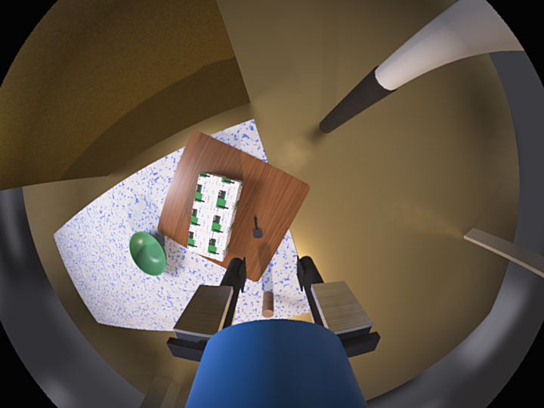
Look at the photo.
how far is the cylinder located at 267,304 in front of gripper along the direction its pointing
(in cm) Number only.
23.3

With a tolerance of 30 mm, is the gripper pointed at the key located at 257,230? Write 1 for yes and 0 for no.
0

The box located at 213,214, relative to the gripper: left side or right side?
left

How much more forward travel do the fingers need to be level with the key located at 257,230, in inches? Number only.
11.2

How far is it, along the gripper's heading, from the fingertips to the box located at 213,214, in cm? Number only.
23.9

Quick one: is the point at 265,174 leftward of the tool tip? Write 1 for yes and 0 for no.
1

